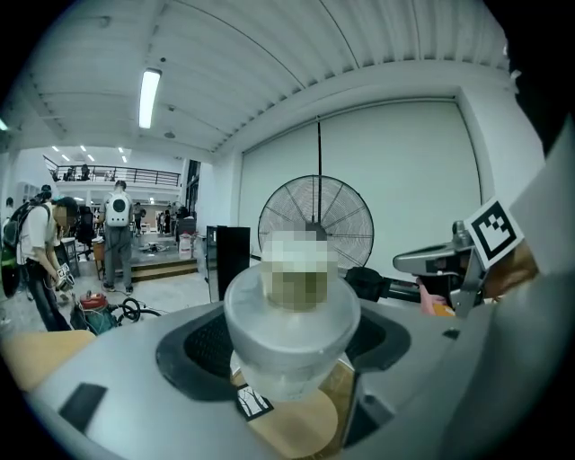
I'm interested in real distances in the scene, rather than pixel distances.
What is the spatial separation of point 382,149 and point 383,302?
1615 millimetres

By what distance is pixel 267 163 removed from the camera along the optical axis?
2241mm

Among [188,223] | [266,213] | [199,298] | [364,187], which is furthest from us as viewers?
[188,223]

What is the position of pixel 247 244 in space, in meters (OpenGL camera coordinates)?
(-0.469, -0.170, -1.569)

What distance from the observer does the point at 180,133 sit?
2.075 m

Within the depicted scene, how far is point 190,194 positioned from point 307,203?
738.6 cm

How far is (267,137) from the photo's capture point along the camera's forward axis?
2.152 metres

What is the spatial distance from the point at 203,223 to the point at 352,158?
4084 millimetres

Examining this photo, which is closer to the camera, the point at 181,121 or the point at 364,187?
the point at 364,187

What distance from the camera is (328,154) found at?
1550mm

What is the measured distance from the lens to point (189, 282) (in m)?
2.120

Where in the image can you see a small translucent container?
(290, 334)

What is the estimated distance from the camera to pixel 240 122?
208.4cm

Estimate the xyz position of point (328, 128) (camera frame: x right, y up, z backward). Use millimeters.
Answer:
(549, 1366, -1514)

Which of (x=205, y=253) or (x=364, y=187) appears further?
(x=205, y=253)

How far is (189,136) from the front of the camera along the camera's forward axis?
7.367ft

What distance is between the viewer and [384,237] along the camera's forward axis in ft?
3.999

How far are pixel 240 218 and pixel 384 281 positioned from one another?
2648 millimetres
